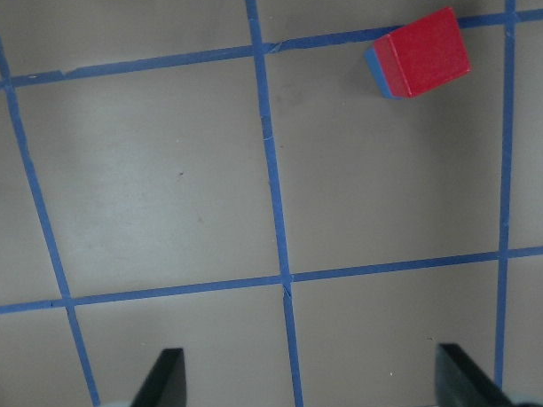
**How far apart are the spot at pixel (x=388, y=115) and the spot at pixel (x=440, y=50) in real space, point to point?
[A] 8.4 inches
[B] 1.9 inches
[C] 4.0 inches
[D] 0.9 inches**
[C] 4.0 inches

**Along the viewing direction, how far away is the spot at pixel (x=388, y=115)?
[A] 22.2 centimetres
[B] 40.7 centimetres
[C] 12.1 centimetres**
[B] 40.7 centimetres

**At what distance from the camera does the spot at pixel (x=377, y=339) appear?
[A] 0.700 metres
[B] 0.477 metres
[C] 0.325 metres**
[B] 0.477 metres

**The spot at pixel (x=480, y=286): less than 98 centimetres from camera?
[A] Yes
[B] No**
[A] Yes

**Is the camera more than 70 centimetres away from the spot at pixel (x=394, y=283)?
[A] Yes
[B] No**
[B] No

